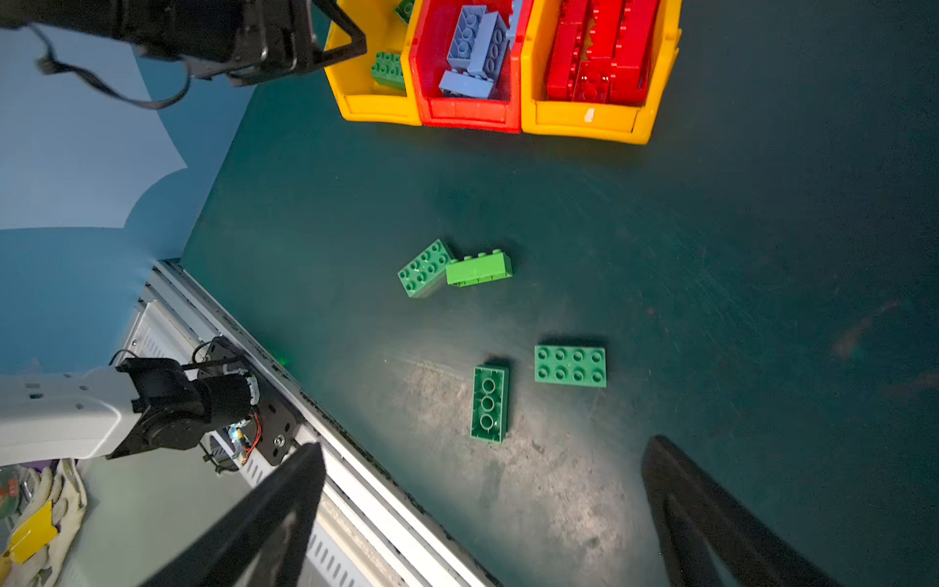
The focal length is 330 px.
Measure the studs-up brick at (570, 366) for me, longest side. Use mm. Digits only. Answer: 63
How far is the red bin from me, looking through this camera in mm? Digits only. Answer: 349
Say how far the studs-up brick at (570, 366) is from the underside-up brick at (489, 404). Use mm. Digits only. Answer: 88
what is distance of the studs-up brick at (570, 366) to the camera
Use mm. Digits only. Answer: 303
